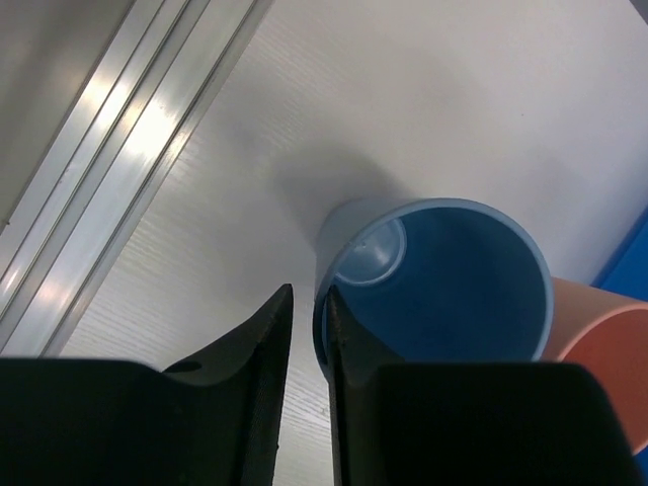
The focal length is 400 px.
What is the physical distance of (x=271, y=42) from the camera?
0.225 m

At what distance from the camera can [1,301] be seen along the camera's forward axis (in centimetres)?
22.5

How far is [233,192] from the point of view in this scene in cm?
23.9

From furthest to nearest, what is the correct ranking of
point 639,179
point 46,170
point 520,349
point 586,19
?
1. point 639,179
2. point 586,19
3. point 46,170
4. point 520,349

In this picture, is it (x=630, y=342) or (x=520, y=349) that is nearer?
(x=520, y=349)

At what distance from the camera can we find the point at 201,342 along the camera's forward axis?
10.13 inches

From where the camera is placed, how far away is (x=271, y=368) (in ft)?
0.298

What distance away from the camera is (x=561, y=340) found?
0.544 feet

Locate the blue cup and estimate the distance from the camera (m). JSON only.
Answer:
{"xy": [446, 273], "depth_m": 0.222}

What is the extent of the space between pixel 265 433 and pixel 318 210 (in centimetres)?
18.3

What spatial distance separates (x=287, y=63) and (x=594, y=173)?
246mm

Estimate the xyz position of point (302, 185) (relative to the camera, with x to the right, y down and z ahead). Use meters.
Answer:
(-0.014, -0.038, 0.248)

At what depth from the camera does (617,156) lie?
0.304 meters

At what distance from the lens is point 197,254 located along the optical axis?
24.3 cm

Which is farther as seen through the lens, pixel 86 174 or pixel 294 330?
pixel 294 330

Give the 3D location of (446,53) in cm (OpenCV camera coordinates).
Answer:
(7.7, -12.3, 25.1)

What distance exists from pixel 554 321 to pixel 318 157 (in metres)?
0.155

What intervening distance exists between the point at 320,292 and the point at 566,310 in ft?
0.382

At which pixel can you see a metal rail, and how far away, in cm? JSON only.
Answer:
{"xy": [111, 152], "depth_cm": 22.1}
